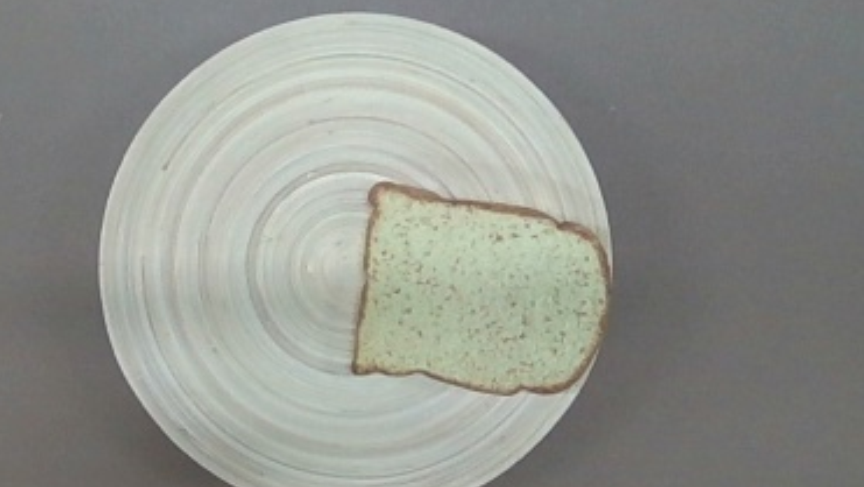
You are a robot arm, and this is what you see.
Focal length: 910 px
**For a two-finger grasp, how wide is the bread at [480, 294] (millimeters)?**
~139 mm.

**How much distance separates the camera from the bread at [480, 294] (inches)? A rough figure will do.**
~21 in.

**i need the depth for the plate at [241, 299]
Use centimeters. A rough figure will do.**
~56 cm.

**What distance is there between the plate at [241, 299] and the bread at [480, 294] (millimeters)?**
~146 mm.

